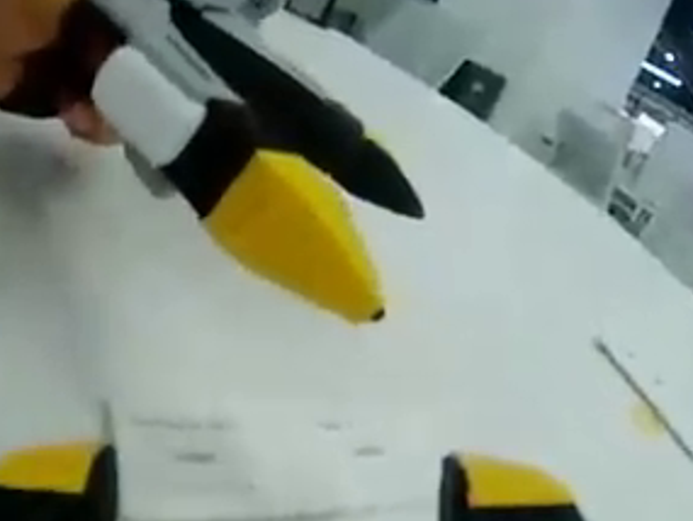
Prompt: Find which of the point at column 149, row 449 and the point at column 526, row 74 lies farther from the camera. Answer in a sentence.
Response: Depth comparison of the point at column 149, row 449 and the point at column 526, row 74: the farther is the point at column 526, row 74.

Prompt: Distance of the point at column 319, row 266 from the lens? Answer in a sentence.
Response: Seen from the camera, the point at column 319, row 266 lies at a depth of 13.6 centimeters.

Prompt: How far from the camera would you say the point at column 62, row 315 is? Answer in a sentence.
Response: The point at column 62, row 315 appears at a camera distance of 15.7 centimeters.

Prompt: From the camera's point of view, is the point at column 341, row 261 more than 24 centimeters away? Reply YES or NO.
Response: NO

Prompt: What distance is there between the point at column 650, row 23 and the point at column 526, row 74? Answer in a sentence.
Response: As the crow flies, the point at column 650, row 23 to the point at column 526, row 74 is 120.6 centimeters.

Prompt: Tell me which of the point at column 451, row 415 and the point at column 650, row 23 sits nearer to the lens. Answer in a sentence.
Response: Looking at the point at column 451, row 415 and the point at column 650, row 23, the camera sits closer to the point at column 451, row 415.

Prompt: how far is it the point at column 62, row 315 to the point at column 149, row 449
Answer in a sentence.
Response: The 3D distance between the point at column 62, row 315 and the point at column 149, row 449 comes to 5.9 centimeters.

